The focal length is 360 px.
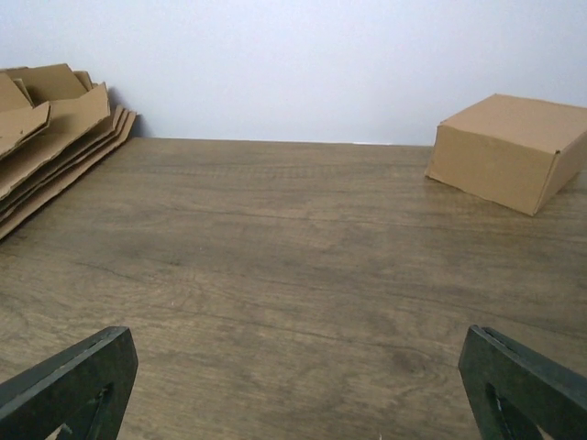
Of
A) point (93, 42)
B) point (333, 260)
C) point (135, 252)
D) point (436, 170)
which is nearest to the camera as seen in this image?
point (333, 260)

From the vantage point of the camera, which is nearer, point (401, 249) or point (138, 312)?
point (138, 312)

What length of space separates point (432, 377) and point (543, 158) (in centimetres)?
19.7

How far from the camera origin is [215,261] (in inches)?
11.41

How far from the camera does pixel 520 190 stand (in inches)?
11.88

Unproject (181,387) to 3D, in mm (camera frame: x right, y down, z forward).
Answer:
(-63, 96, 204)

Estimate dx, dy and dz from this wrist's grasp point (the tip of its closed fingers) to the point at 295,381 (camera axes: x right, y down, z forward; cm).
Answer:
(0.1, 5.7, 10.7)

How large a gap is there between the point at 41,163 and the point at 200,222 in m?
0.202

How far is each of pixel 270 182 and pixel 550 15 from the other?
1.106ft

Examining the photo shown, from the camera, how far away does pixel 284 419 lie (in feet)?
0.609

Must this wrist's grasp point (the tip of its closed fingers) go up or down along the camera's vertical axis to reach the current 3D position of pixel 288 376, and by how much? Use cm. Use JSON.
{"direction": "down", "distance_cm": 5.6}

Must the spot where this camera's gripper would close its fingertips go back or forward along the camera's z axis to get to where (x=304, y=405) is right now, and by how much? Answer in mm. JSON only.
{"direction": "forward", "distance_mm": 95}

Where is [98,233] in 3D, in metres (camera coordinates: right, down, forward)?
(-0.182, 0.013, 0.335)

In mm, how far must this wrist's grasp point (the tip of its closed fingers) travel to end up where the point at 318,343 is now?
133

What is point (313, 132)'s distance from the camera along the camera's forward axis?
495mm

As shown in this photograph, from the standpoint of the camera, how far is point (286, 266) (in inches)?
11.00

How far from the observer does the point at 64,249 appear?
31.7 centimetres

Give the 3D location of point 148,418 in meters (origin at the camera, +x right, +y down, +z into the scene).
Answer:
(-0.077, 0.107, 0.191)

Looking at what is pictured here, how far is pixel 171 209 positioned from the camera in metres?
0.358

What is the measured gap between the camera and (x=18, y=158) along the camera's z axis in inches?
16.55

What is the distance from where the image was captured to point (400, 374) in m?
0.200

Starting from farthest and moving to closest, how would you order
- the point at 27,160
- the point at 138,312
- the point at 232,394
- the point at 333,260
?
the point at 27,160 → the point at 333,260 → the point at 138,312 → the point at 232,394

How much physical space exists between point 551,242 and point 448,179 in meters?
0.105

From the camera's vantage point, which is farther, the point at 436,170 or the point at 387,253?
the point at 436,170

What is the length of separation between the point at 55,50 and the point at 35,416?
0.605 meters

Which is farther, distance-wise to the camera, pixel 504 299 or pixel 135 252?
pixel 135 252

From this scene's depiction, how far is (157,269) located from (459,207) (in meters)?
0.268
